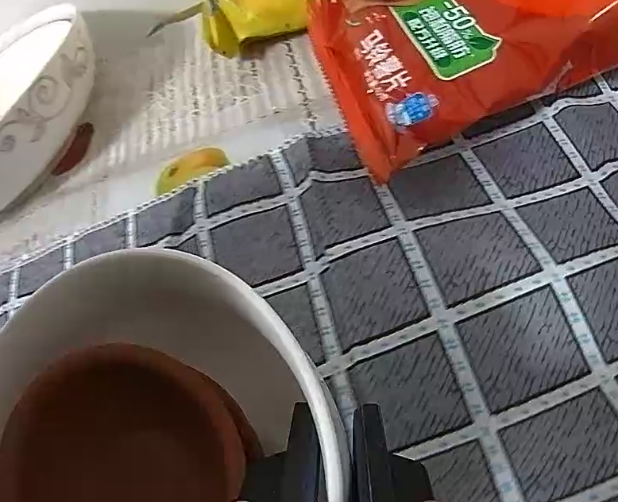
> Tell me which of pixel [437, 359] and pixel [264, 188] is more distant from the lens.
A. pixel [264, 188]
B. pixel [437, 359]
A. pixel [264, 188]
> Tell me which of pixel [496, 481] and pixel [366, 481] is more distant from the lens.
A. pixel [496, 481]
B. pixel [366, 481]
A. pixel [496, 481]
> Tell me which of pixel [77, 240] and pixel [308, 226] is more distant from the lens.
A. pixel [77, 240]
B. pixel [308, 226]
A. pixel [77, 240]
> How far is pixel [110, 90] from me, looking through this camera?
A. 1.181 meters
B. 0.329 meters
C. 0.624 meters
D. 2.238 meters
B. 0.329 meters
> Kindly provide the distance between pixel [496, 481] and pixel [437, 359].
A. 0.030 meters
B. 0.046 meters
B. 0.046 meters
